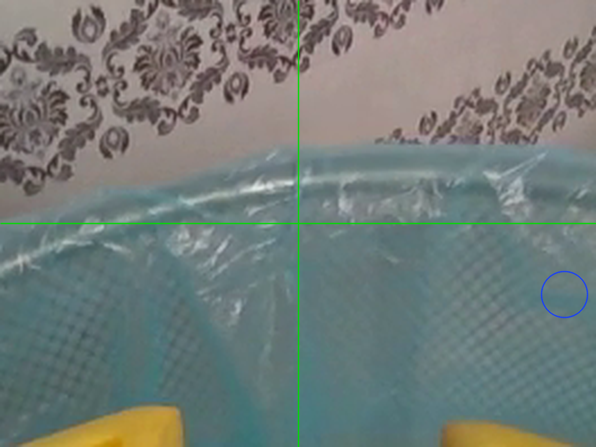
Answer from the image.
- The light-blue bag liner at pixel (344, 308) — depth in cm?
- 19.7 cm.
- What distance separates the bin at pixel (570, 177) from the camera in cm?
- 18.2 cm.
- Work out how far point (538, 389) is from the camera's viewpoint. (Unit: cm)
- 20.7 cm.
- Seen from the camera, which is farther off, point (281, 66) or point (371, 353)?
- Point (281, 66).
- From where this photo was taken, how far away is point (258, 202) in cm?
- 18.0 cm.
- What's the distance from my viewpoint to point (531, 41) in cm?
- 50.4 cm.
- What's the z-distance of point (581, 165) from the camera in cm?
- 18.3 cm.
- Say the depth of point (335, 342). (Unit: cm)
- 20.2 cm.
